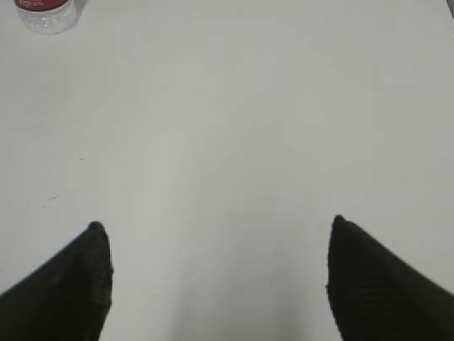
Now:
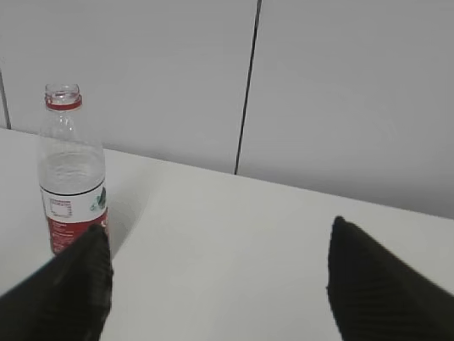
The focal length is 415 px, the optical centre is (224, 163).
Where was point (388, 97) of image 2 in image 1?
out of view
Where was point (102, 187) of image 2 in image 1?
out of view
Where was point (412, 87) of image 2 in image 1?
out of view
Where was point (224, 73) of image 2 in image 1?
out of view
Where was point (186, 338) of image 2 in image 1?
[162, 75]
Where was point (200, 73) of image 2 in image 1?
out of view
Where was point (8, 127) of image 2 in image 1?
out of view
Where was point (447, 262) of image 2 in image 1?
[399, 1]
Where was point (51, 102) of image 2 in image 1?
out of view
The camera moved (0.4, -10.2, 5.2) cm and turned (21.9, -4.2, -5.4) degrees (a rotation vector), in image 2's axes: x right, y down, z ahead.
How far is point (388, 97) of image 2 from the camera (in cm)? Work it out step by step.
Same point in image 1: out of view, so can't triangulate
Depth by eye ≈ 56.9 cm
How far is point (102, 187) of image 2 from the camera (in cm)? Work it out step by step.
Same point in image 1: out of view, so can't triangulate
Depth by eye ≈ 43.6 cm
